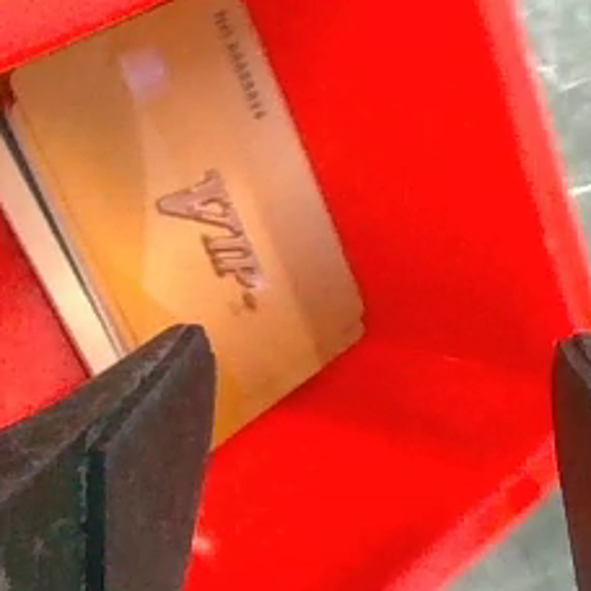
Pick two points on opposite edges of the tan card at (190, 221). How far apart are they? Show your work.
Physical span: about 5.7 cm
Edges: (80, 270), (311, 169)
Span in pixels = sqrt((311 - 80)^2 + (270 - 169)^2) = 252 px
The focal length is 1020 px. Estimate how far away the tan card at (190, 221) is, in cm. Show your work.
Depth = focal length * physical span / span in pixels = 1020 * 5.7 / 252 = 23.1 cm
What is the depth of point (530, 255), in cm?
19.8
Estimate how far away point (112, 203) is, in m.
0.208
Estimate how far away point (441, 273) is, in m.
0.222
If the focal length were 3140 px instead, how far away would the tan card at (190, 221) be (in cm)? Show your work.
Depth = focal length * physical span / span in pixels = 3140 * 5.7 / 252 = 71.0 cm
